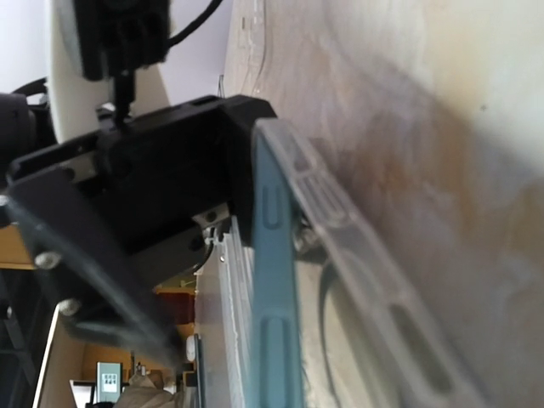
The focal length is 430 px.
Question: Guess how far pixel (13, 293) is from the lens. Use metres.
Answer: 4.103 metres.

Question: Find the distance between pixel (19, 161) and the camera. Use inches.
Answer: 5.9 inches.

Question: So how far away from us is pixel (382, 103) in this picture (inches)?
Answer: 5.1 inches.

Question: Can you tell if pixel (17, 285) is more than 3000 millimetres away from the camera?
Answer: Yep.

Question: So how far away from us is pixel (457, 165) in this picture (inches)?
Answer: 3.7 inches.

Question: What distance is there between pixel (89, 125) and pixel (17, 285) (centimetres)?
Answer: 484.3 centimetres.

